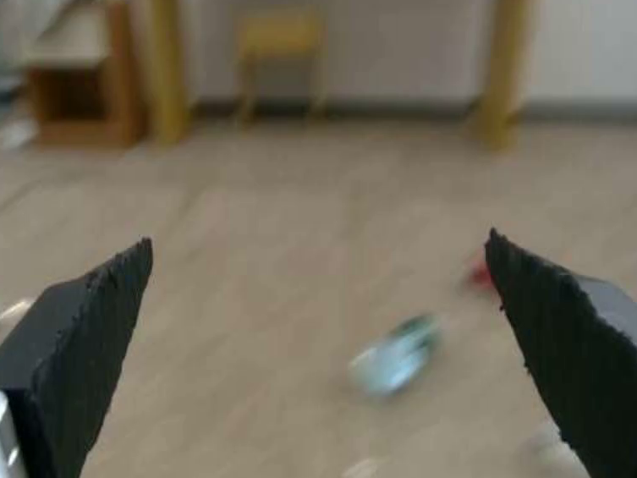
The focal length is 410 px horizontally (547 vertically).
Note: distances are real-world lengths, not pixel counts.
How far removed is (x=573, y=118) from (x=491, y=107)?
0.442 m

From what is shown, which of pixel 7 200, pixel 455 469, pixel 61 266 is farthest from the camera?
pixel 7 200

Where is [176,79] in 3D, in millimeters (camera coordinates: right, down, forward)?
(-582, -489, 1656)

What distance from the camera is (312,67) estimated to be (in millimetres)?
1963

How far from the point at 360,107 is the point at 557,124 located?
83.8 centimetres

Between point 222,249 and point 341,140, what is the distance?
79.0cm

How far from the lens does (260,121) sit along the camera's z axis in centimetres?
191.6

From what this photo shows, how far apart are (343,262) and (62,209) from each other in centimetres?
91.0

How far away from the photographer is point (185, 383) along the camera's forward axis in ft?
2.410

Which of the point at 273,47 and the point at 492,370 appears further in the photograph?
the point at 273,47

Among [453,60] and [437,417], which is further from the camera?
[453,60]

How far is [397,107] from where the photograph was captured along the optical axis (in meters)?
2.001

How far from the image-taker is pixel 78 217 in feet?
3.985

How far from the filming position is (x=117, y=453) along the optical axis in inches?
24.53

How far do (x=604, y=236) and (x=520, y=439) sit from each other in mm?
683

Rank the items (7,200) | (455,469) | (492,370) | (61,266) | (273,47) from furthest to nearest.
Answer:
(273,47) → (7,200) → (61,266) → (492,370) → (455,469)

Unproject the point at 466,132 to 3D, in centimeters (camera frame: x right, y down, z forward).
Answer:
(61.2, -33.2, 176.2)

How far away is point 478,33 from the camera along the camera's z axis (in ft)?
6.184

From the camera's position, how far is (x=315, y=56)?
1.946 m

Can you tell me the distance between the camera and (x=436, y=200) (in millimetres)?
1296

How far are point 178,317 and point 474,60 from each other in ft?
5.327

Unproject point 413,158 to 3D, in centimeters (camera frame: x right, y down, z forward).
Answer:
(34.6, -22.2, 154.6)

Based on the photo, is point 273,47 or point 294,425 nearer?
point 294,425
